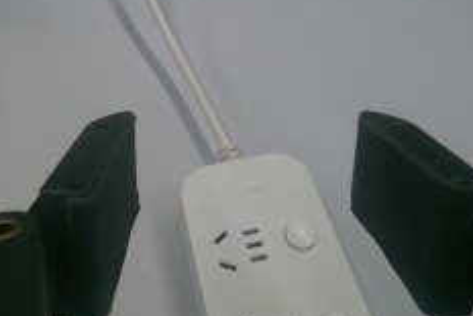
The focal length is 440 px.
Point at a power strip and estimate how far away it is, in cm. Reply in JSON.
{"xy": [270, 270], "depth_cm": 19.0}
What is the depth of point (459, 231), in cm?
7.1
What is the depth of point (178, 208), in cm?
24.2
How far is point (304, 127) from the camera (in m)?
0.277
